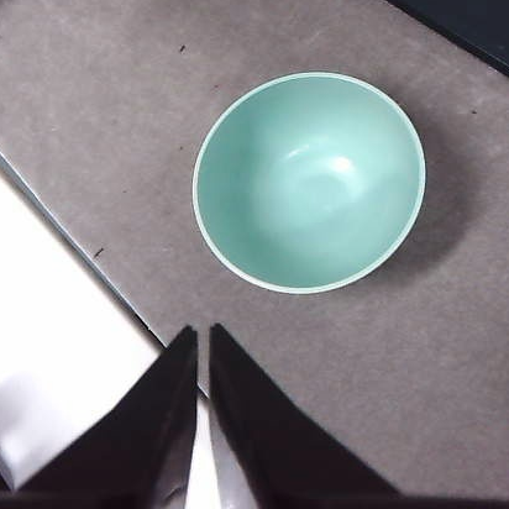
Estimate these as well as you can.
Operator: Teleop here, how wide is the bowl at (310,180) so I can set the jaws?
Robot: 118 mm, roughly.
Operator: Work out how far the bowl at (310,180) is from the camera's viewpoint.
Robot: That's 338 mm.
